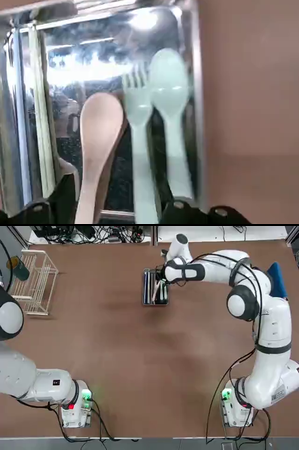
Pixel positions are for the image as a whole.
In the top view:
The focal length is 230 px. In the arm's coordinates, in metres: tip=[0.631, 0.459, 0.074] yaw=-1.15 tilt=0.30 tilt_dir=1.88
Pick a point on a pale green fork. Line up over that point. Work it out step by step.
Pale green fork: pixel (141, 158)
Spot straight below the gripper: (137, 155)
Offset right in the picture ≈ 0.003 m
Offset up in the picture ≈ -0.003 m
Picture right, in the arm's axes = (cos(yaw), sin(yaw)) = (cos(-1.15), sin(-1.15)) = (0.408, -0.913)
Picture up, in the arm's axes = (-sin(yaw), cos(yaw)) = (0.913, 0.408)
Move = offset right × picture right + offset up × picture up = 0.003 × (0.408, -0.913) + (-0.003) × (0.913, 0.408) = (-0.002, -0.004) m
New position = tip + move = (0.631, 0.459) + (-0.002, -0.004) = (0.629, 0.455) m
Length of the move = √((-0.002)² + (-0.004)²) = 0.004 m
Already lined up (within 0.02 m)? 0.004 < 0.02, so yes
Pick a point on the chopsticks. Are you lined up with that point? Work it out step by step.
Chopsticks: pixel (41, 117)
Spot straight below the gripper: (137, 155)
Offset right in the picture ≈ -0.103 m
Offset up in the picture ≈ 0.031 m
Picture right, in the arm's axes = (cos(yaw), sin(yaw)) = (cos(-1.15), sin(-1.15)) = (0.408, -0.913)
Picture up, in the arm's axes = (-sin(yaw), cos(yaw)) = (0.913, 0.408)
Move = offset right × picture right + offset up × picture up = -0.103 × (0.408, -0.913) + 0.031 × (0.913, 0.408) = (-0.014, 0.107) m
New position = tip + move = (0.631, 0.459) + (-0.014, 0.107) = (0.617, 0.566) m
Length of the move = √((-0.014)² + 0.107²) = 0.108 m
Lined up (within 0.02 m)? 0.108 ≥ 0.02, so no
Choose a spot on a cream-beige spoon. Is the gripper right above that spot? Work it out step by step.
Cream-beige spoon: pixel (98, 130)
Spot straight below the gripper: (137, 155)
Offset right in the picture ≈ -0.028 m
Offset up in the picture ≈ 0.028 m
Picture right, in the arm's axes = (cos(yaw), sin(yaw)) = (cos(-1.15), sin(-1.15)) = (0.408, -0.913)
Picture up, in the arm's axes = (-sin(yaw), cos(yaw)) = (0.913, 0.408)
Move = offset right × picture right + offset up × picture up = -0.028 × (0.408, -0.913) + 0.028 × (0.913, 0.408) = (0.014, 0.037) m
New position = tip + move = (0.631, 0.459) + (0.014, 0.037) = (0.645, 0.496) m
Length of the move = √(0.014² + 0.037²) = 0.040 m
Lined up (within 0.02 m)? 0.040 ≥ 0.02, so no
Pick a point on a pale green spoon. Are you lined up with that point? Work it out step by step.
Pale green spoon: pixel (172, 111)
Spot straight below the gripper: (137, 155)
Offset right in the picture ≈ 0.031 m
Offset up in the picture ≈ 0.042 m
Picture right, in the arm's axes = (cos(yaw), sin(yaw)) = (cos(-1.15), sin(-1.15)) = (0.408, -0.913)
Picture up, in the arm's axes = (-sin(yaw), cos(yaw)) = (0.913, 0.408)
Move = offset right × picture right + offset up × picture up = 0.031 × (0.408, -0.913) + 0.042 × (0.913, 0.408) = (0.051, -0.011) m
New position = tip + move = (0.631, 0.459) + (0.051, -0.011) = (0.682, 0.448) m
Length of the move = √(0.051² + (-0.011)²) = 0.052 m
Lined up (within 0.02 m)? 0.052 ≥ 0.02, so no
